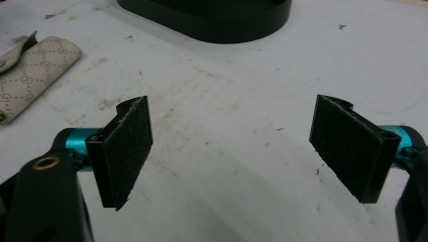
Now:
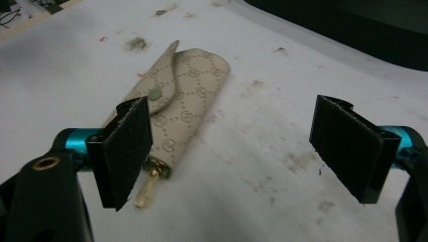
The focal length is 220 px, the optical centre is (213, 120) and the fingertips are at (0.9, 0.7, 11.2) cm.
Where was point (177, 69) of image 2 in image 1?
[27, 49]
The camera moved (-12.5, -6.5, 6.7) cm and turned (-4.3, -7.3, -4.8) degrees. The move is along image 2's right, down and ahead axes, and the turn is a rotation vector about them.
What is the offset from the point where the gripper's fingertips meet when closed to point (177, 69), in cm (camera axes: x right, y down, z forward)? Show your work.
Match in image 1: (27, 49)
Lens distortion: small
With the camera's turn undone = (27, 49) rotated by (4.3, 7.3, 4.8) degrees = (73, 24)
Disparity in x = 73 - 177 = -104 px
Pixels from centre = 73 - 213 = -140 px
Depth = (focal length * move right - pixels from centre * move ahead) / disparity = (220 * (-12.5) - (-140) * 6.7) / (-104) = (-2750 - (-938)) / (-104) = -1812 / (-104) = 17.4 cm
Right of the camera = (x - centre x) * depth / focal length = (177 - 213) * 17.4 / 220 = -2.8 cm
Down from the camera = (y - centre y) * depth / focal length = (69 - 120) * 17.4 / 220 = -4.0 cm
Offset = (right, down, depth) - fingertips = (-2.8, -4.0, 17.4) - (0.9, 0.7, 11.2) = (-3.7, -4.7, 6.2) cm
Between the fingers? no
